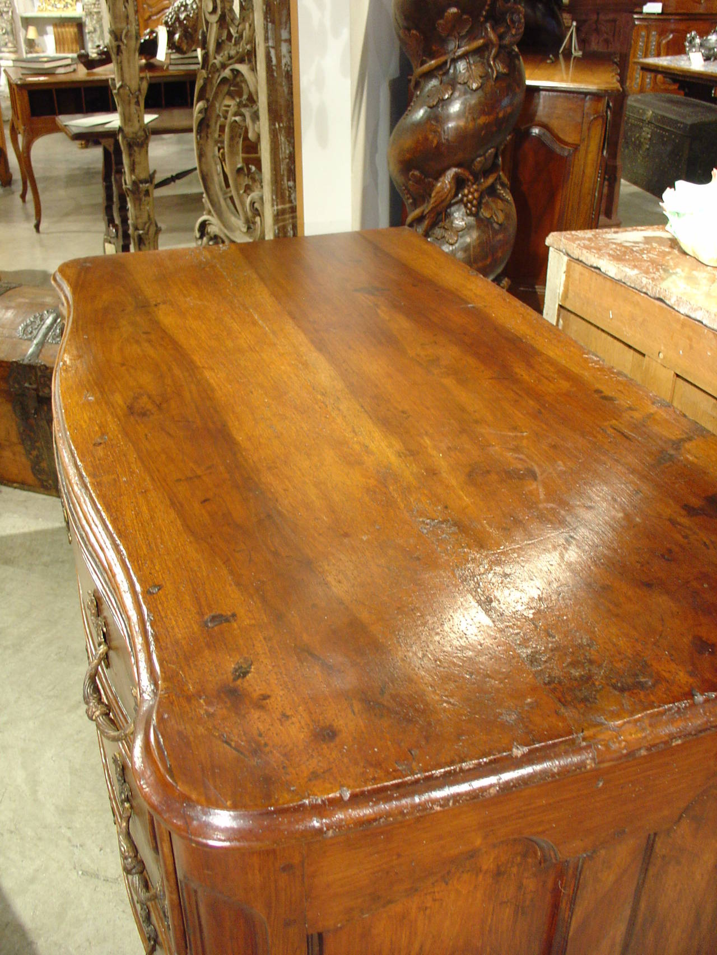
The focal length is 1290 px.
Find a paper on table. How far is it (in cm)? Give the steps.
Location: (104, 120)
Opposite edges: (67, 124), (158, 115)
Apparent span = sqrt((158 - 67)**2 + (124 - 115)**2) = 91 px
Actual span ~ 29.1 cm
Distance from the camera = focal length * actual span / apparent span = 1290 * 29.1 / 91 = 412.5 cm
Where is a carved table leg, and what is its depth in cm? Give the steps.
Location: (109, 197)
Opposite edges: (106, 139), (111, 251)
Apparent span = sqrt((111 - 106)**2 + (251 - 139)**2) = 112 px
Actual span ~ 35.7 cm
Distance from the camera = focal length * actual span / apparent span = 1290 * 35.7 / 112 = 411.2 cm
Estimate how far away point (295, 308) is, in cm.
210.8
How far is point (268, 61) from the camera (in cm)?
274.4
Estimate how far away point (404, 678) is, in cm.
159.4
